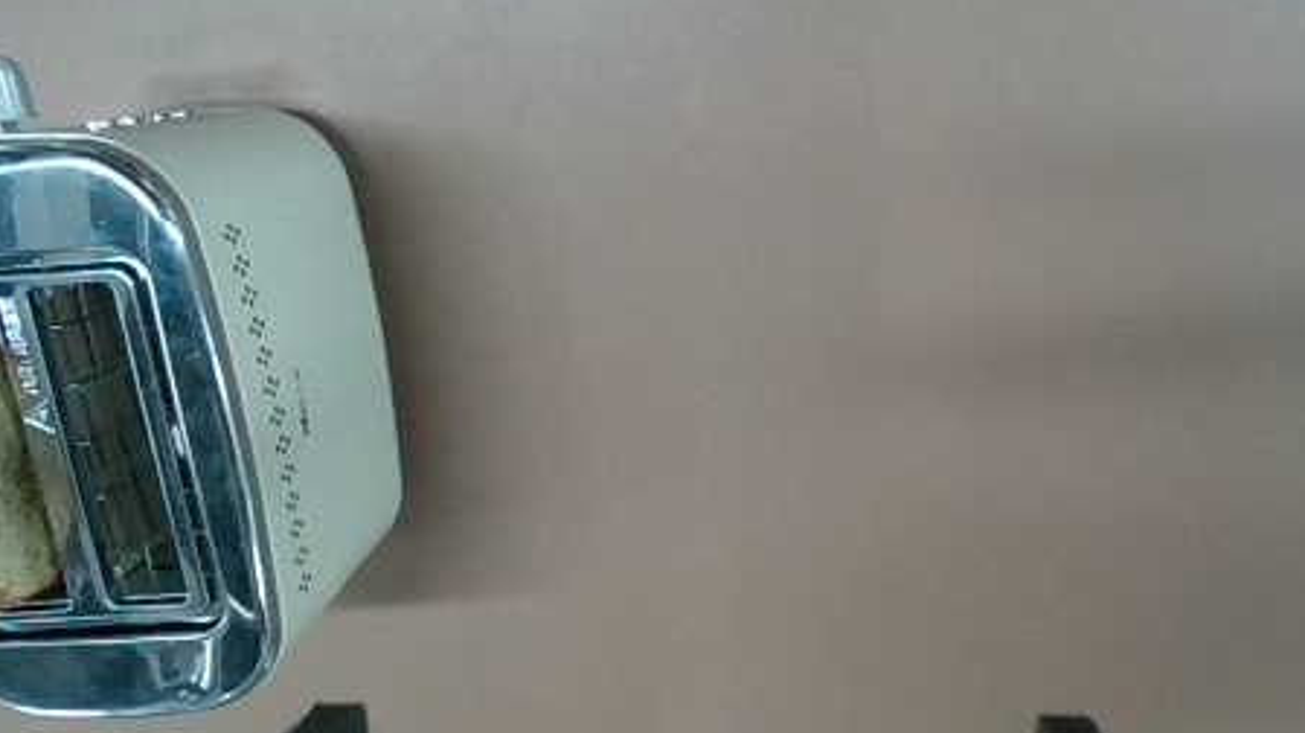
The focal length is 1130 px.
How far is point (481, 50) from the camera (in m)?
0.577
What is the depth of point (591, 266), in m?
0.606
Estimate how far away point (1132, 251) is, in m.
0.595
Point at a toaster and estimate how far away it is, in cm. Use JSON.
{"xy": [161, 266], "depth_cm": 43.3}
